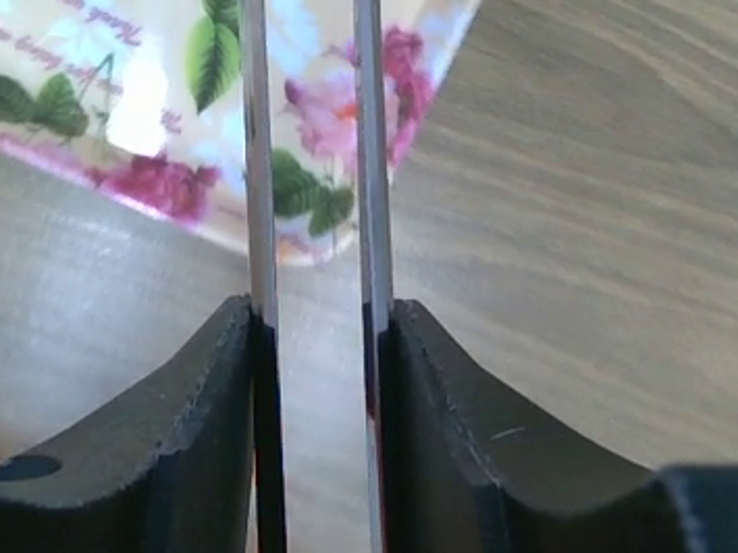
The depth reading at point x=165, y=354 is 0.25 meters.
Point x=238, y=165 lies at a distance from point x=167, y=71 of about 0.03 meters.
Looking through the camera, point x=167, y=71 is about 0.22 meters away.
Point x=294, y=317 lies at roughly 0.25 meters from the camera.
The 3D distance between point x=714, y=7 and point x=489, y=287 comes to 0.11 meters.
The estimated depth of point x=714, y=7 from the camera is 0.24 meters.
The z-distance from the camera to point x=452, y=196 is 0.25 meters.
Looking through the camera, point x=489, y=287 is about 0.26 meters away.
